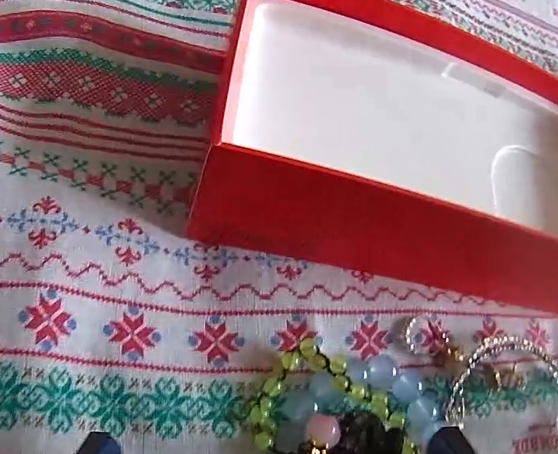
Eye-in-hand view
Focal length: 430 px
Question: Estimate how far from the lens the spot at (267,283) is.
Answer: 189 mm

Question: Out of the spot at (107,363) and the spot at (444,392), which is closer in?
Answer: the spot at (107,363)

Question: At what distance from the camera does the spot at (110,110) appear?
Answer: 199 mm

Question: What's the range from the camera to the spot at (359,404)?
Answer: 170 mm

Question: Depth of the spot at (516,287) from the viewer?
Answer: 203 mm

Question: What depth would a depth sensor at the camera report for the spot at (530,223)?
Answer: 198 mm

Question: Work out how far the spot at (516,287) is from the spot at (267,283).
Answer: 110 mm

